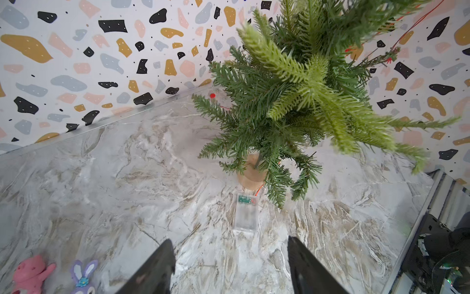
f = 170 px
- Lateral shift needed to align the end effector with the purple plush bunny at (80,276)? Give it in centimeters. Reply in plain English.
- I need to move sideways to line up with the purple plush bunny at (80,276), and the move is 25.4cm left.
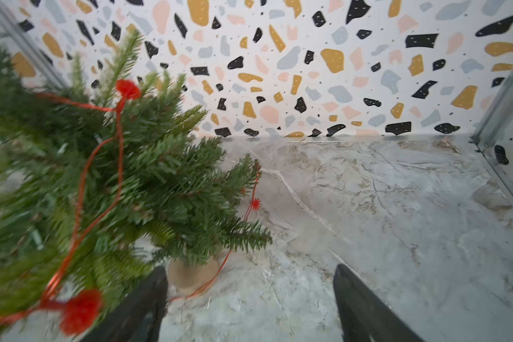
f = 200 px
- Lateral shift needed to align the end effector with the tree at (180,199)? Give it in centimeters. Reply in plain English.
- I need to move sideways to line up with the tree at (180,199), and the move is 7.7cm left.
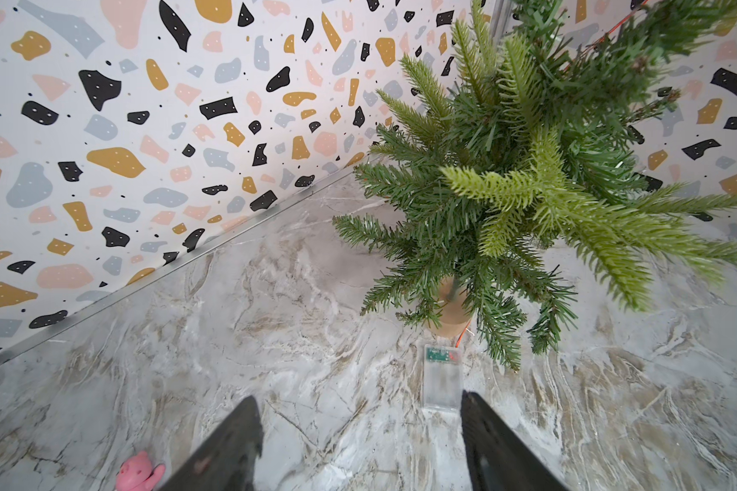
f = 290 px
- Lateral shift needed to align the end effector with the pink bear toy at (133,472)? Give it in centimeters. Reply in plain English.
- I need to move sideways to line up with the pink bear toy at (133,472), and the move is 26.3cm left.
